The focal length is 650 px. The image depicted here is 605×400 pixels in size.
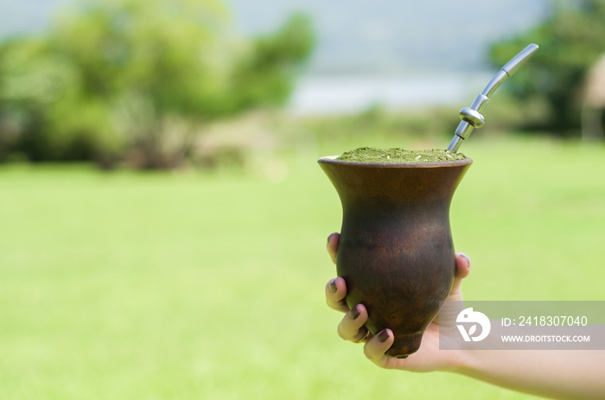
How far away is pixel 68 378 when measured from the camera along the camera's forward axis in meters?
3.41

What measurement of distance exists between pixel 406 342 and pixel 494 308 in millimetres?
3200

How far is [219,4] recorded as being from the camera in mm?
15734

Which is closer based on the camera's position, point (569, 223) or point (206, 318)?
point (206, 318)

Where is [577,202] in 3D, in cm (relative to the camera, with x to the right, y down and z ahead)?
(370, 3, 873)

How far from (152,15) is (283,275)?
11206 mm

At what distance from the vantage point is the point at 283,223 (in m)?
8.01

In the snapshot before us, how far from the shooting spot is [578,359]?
4.83 feet

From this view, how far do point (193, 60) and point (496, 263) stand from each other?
1138 centimetres

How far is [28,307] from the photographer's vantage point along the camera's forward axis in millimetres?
4703

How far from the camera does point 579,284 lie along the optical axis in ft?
15.5

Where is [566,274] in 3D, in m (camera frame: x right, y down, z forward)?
(2.06, 0.58, 5.07)

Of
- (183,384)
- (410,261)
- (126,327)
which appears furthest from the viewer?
(126,327)

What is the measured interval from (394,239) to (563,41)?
25.9 meters

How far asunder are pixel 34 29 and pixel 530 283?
19821mm

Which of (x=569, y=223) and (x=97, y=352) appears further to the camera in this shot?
(x=569, y=223)

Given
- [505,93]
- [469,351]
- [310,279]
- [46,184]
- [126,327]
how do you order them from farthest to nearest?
[505,93] → [46,184] → [310,279] → [126,327] → [469,351]

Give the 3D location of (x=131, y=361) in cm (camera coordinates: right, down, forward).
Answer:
(-95, 90, 362)

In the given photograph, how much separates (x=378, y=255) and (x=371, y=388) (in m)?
2.16

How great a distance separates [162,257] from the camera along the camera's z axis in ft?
20.7

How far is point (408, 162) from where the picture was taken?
1.10m

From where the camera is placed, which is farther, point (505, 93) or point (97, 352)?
point (505, 93)

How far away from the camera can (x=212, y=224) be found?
812 cm
